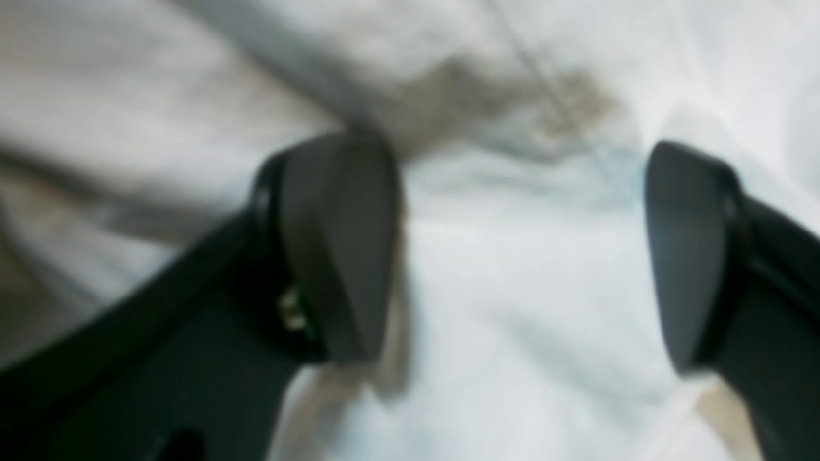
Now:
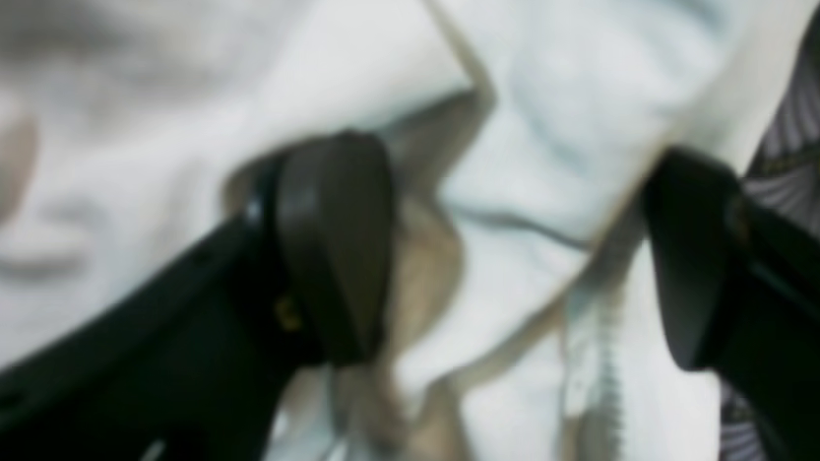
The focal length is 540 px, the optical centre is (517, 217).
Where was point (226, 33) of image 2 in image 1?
[617, 141]
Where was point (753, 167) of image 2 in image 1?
out of view
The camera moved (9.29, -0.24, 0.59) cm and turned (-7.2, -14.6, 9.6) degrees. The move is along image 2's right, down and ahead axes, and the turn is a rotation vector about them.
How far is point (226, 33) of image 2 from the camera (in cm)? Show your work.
In image 1: (617, 141)
Lens distortion: small
With the camera's turn undone = (617, 141) rotated by (7.2, 14.6, -9.6) degrees = (752, 31)
Disparity in x = 752 - 226 = 526 px
Pixels from centre = 752 - 517 = 235 px
Depth = (focal length × move right - pixels from centre × move ahead) / disparity = (540 × 9.29 - 235 × 0.59) / 526 = (5016.6 - 138.65) / 526 = 4877.95 / 526 = 9.3 cm
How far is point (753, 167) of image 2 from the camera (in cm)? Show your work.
In image 1: out of view, so can't triangulate
Estimated depth ≈ 11.7 cm
